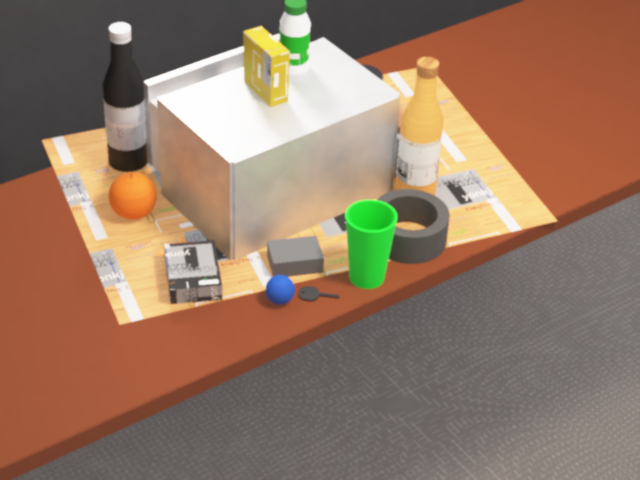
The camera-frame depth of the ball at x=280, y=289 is 1.87 metres.
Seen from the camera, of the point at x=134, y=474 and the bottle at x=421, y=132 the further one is the point at x=134, y=474.
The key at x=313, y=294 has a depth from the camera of 1.91 metres.
